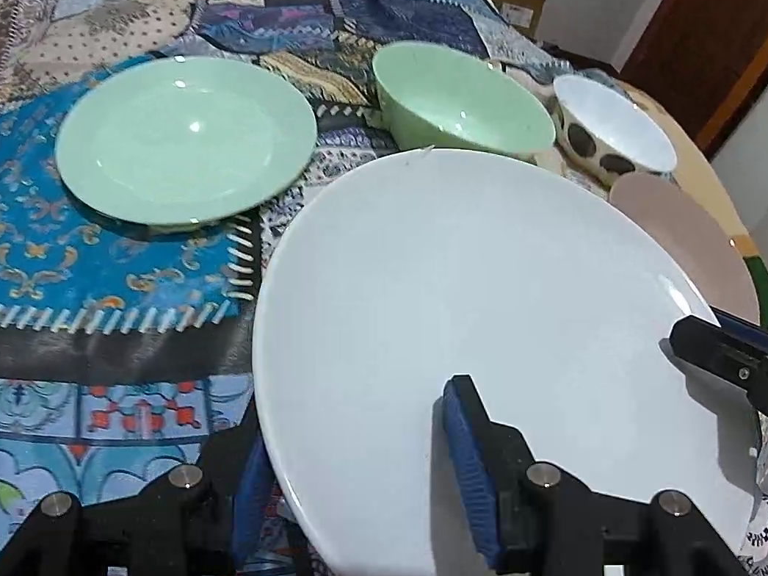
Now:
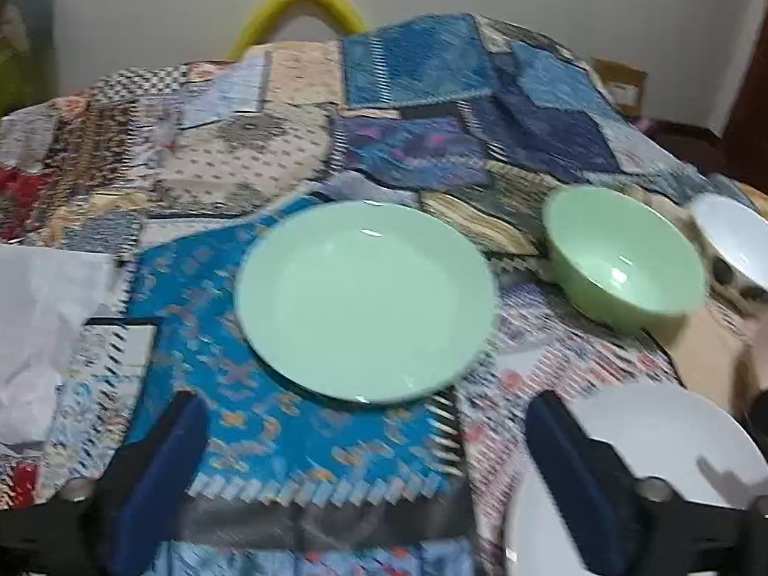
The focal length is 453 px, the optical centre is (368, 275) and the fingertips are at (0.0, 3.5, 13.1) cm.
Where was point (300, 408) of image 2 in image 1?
[100, 238]
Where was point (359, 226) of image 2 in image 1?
[182, 74]
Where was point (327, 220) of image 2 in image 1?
[154, 70]
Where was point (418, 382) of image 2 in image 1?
[217, 207]
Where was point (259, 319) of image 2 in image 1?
[71, 156]
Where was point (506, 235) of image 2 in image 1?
[338, 86]
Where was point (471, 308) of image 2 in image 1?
[287, 146]
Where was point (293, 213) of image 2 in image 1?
[126, 68]
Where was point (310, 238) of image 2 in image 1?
[135, 86]
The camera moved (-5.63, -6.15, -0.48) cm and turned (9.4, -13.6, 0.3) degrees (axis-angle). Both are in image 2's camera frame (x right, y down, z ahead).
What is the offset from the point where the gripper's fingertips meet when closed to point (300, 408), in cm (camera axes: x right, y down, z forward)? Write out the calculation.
In image 1: (100, 238)
Lens distortion: too large to triangulate
Depth ~ 26.6 cm
Right of the camera ~ -4.1 cm
Down from the camera ~ 8.1 cm
Offset = (right, down, depth) - fingertips = (-4.1, 8.1, 26.6) - (0.0, 3.5, 13.1) = (-4.1, 4.6, 13.5) cm
Is that point where the fingertips would close? no
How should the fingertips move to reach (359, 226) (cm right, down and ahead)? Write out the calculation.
In image 1: (182, 74)
Lens distortion: too large to triangulate
Depth ~ 37.3 cm
Right of the camera = (x - centre x) * depth / focal length = (359 - 368) * 37.3 / 453 = -0.7 cm
Down from the camera = (y - centre y) * depth / focal length = (226 - 275) * 37.3 / 453 = -4.0 cm
Offset = (right, down, depth) - fingertips = (-0.7, -4.0, 37.3) - (0.0, 3.5, 13.1) = (-0.7, -7.5, 24.2) cm
Is that point where the fingertips would close? no
